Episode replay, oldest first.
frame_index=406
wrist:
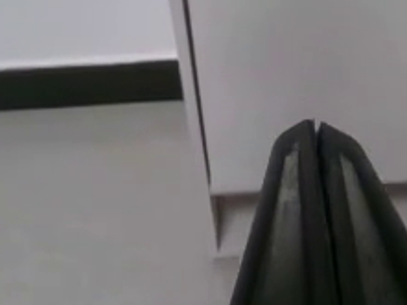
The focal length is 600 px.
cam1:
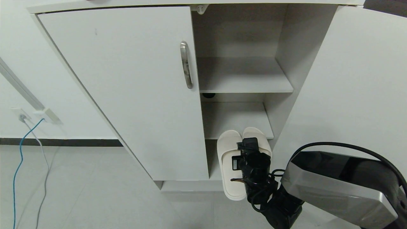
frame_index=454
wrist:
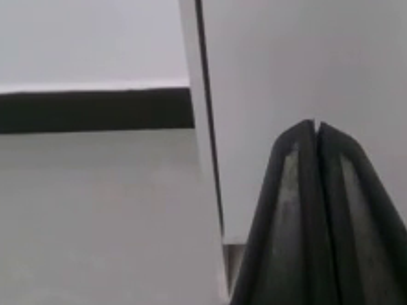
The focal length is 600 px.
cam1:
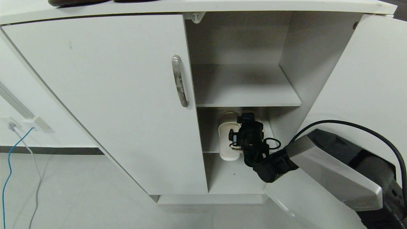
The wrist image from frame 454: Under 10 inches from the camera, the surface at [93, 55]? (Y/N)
N
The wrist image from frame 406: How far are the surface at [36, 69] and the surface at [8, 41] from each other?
Around 1.7 inches.
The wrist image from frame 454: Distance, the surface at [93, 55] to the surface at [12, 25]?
~3.4 inches
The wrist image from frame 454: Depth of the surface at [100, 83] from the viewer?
Depth: 27.6 inches.
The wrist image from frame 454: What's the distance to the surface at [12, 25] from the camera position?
About 25.4 inches.
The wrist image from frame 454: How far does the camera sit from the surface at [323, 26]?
Estimated at 13.2 inches.
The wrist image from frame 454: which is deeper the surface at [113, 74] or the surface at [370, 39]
The surface at [113, 74] is the more distant one.
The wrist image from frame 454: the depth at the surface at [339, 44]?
Looks like 13.6 inches.
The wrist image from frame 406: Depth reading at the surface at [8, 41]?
Roughly 28.3 inches from the viewpoint.
